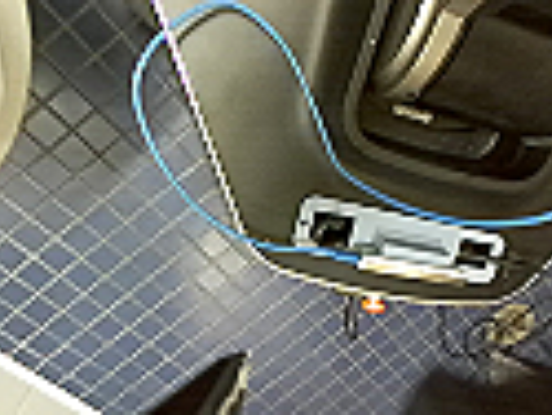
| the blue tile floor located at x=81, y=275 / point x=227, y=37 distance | 57.5 centimeters |
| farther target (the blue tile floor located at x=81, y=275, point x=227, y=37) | The blue tile floor located at x=81, y=275 |
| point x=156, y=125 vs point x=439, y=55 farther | Point x=156, y=125 |
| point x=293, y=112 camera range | 34.4 centimeters |
